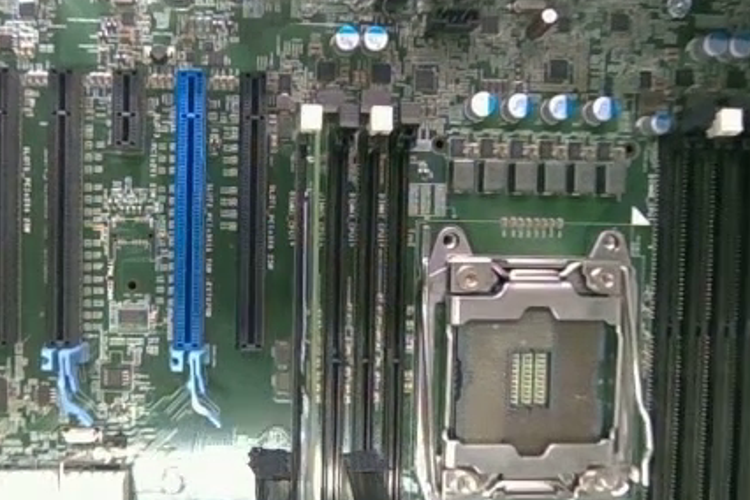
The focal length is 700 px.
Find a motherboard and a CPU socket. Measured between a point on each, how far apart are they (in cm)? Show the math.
Motherboard: at (252, 220), depth ≈ 23.3 cm
CPU socket: at (530, 407), depth ≈ 23.9 cm
Offset in the image plane ≈ 11.5 cm
Depth offset = 23.9 - 23.3 = 0.6 cm
Distance = sqrt(offset in the image plane^2 + depth offset^2) = sqrt(11.5^2 + 0.6^2) = 11.5 cm
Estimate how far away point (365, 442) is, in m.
0.238
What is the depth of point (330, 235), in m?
0.235
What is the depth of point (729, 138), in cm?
22.6
